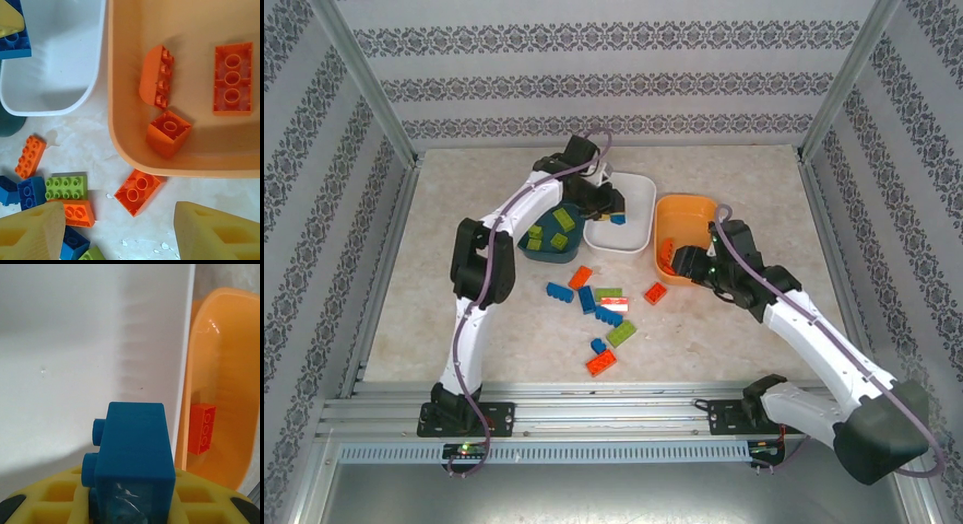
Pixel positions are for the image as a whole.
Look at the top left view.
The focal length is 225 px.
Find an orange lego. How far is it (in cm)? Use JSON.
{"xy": [139, 192], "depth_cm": 23.2}
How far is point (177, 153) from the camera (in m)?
0.231
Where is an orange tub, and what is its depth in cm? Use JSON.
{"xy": [124, 125], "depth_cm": 21.9}
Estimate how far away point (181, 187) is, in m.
0.233
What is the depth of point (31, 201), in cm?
31.5
